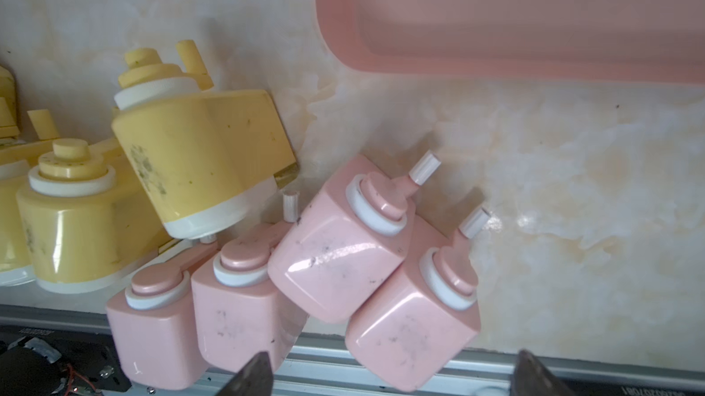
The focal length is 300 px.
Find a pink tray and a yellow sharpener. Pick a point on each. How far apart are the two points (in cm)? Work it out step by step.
Pink tray: pixel (645, 14), depth ~ 15.9 cm
Yellow sharpener: pixel (205, 144), depth ~ 14.6 cm
Difference in the image plane ~ 23.6 cm
Depth difference = 15.9 - 14.6 = 1.3 cm
Total distance = sqrt(difference in the image plane**2 + depth difference**2) = sqrt(23.6**2 + 1.3**2) = 23.6 cm
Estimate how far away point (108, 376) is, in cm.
33.7
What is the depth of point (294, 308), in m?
0.198
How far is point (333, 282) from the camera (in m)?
0.153
